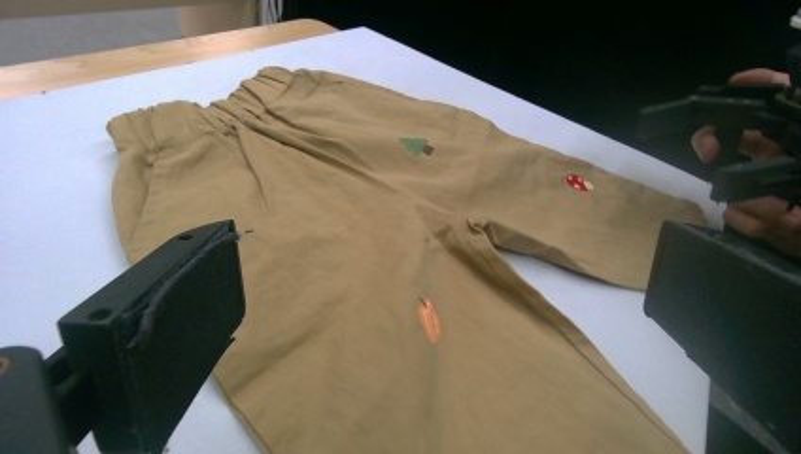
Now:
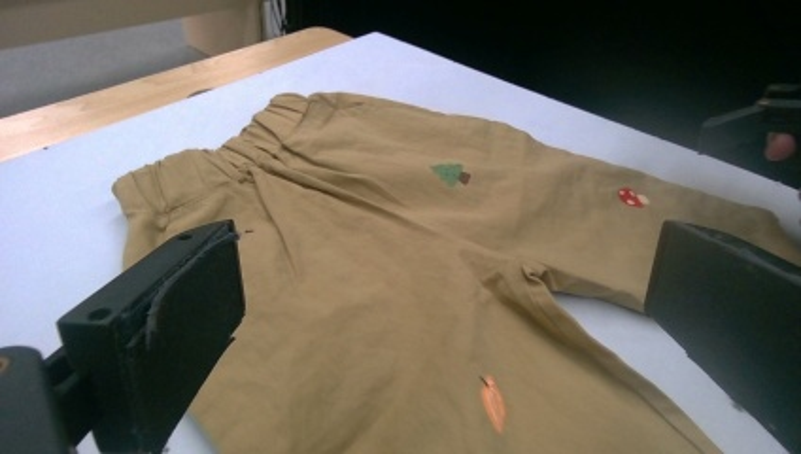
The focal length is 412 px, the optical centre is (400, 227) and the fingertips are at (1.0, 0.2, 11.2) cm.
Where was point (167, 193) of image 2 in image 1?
[157, 134]
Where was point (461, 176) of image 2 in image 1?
[426, 148]
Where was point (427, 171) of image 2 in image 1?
[396, 141]
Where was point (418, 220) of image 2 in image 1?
[382, 179]
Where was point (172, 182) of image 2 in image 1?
[163, 126]
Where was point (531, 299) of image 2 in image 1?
[473, 246]
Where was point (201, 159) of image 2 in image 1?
[190, 110]
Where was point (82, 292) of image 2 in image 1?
[70, 212]
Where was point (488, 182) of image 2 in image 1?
[449, 156]
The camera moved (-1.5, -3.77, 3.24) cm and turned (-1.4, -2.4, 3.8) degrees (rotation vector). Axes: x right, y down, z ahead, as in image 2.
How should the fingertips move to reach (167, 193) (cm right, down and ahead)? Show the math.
In image 1: (157, 134)
Lens distortion: small
Corrected for the turn = (157, 134) rotated by (1.4, 2.4, -3.8) degrees = (173, 141)
Parallax in y = 141 - 193 = -52 px
Pixels from centre = 141 - 227 = -86 px
Depth = (focal length * move down - pixels from centre * move ahead) / parallax = (412 * (-3.77) - (-86) * 3.24) / (-52) = (-1553.24 - (-278.64)) / (-52) = -1274.6 / (-52) = 24.5 cm
Right of the camera = (x - centre x) * depth / focal length = (167 - 400) * 24.5 / 412 = -13.9 cm
Down from the camera = (y - centre y) * depth / focal length = (193 - 227) * 24.5 / 412 = -2.0 cm
From the fingertips = (right, down, depth) - fingertips = (-13.9, -2.0, 24.5) - (1.0, 0.2, 11.2) = (-14.9, -2.2, 13.3) cm
Would the fingertips close on that exact spot? no
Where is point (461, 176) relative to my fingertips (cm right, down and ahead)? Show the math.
In image 1: (426, 148)
Lens distortion: small
Corrected for the turn = (426, 148) rotated by (1.4, 2.4, -3.8) degrees = (438, 135)
Parallax in y = 135 - 176 = -41 px
Pixels from centre = 135 - 227 = -92 px
Depth = (focal length * move down - pixels from centre * move ahead) / parallax = (412 * (-3.77) - (-92) * 3.24) / (-41) = (-1553.24 - (-298.08)) / (-41) = -1255.16 / (-41) = 30.6 cm
Right of the camera = (x - centre x) * depth / focal length = (461 - 400) * 30.6 / 412 = 4.5 cm
Down from the camera = (y - centre y) * depth / focal length = (176 - 227) * 30.6 / 412 = -3.8 cm
From the fingertips = (right, down, depth) - fingertips = (4.5, -3.8, 30.6) - (1.0, 0.2, 11.2) = (3.5, -4.0, 19.4) cm
Would the fingertips close on that exact spot? no
